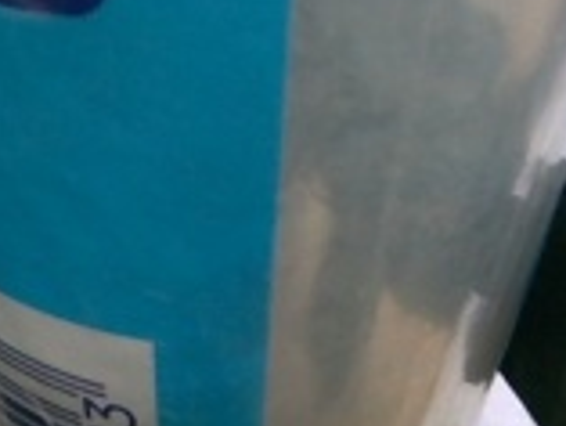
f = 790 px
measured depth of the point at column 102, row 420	0.07 m
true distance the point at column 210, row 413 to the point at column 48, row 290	0.02 m
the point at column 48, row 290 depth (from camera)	0.06 m
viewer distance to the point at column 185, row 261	0.06 m
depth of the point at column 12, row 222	0.06 m
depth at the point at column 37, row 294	0.06 m
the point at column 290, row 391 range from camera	0.07 m
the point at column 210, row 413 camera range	0.07 m
